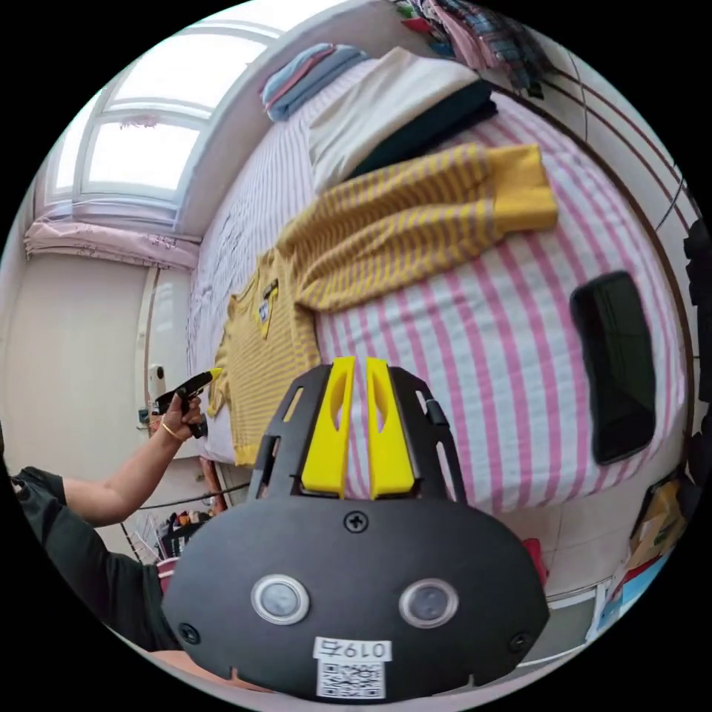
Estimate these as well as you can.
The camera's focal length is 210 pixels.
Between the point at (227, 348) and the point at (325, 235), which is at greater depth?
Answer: point at (227, 348)
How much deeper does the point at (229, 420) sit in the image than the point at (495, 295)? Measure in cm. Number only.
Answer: 74.6
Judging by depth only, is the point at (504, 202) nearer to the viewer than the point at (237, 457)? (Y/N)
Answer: Y
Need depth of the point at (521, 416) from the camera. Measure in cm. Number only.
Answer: 20.4
